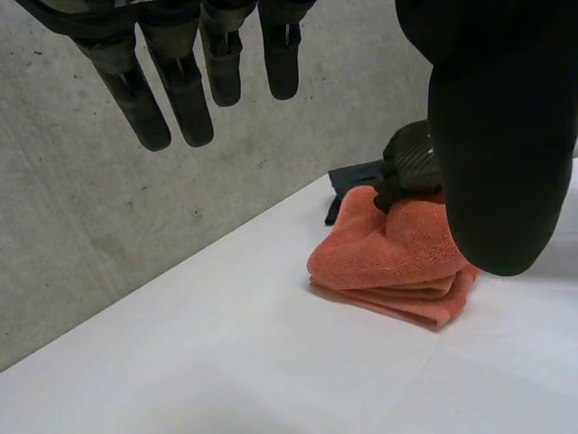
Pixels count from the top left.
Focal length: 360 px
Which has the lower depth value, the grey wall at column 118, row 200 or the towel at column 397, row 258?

The towel.

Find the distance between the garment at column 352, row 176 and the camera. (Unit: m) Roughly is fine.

0.66 metres.

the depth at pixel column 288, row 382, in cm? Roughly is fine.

34 centimetres.

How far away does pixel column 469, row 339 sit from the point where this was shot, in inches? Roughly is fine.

13 inches.

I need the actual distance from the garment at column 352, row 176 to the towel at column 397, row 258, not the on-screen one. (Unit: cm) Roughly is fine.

32 centimetres.

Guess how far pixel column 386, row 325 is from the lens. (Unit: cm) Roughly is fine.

37 centimetres.

